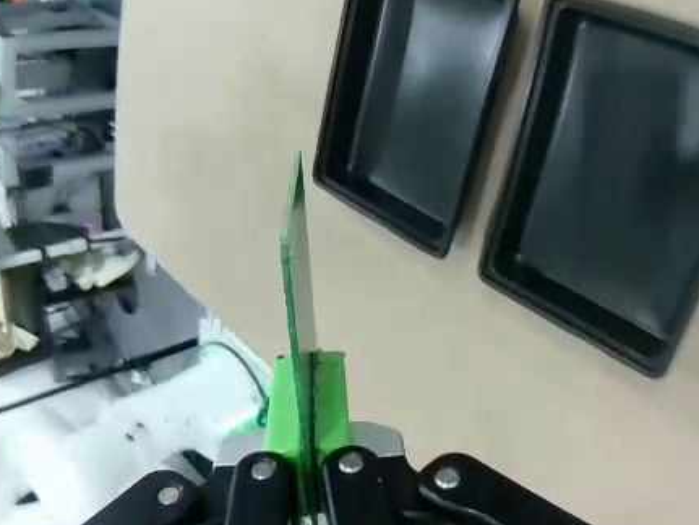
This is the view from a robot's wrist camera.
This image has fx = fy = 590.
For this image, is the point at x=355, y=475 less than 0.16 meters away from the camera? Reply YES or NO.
YES

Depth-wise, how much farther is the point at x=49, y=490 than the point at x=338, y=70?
Roughly 0.267 meters farther from the camera.

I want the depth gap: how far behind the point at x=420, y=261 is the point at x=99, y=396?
Roughly 3.014 meters farther from the camera.

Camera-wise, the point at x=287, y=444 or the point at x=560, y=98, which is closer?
The point at x=287, y=444, it seems.

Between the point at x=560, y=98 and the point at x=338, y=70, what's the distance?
Around 0.170 meters.

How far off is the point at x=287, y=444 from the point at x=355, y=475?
Estimated: 0.019 meters.

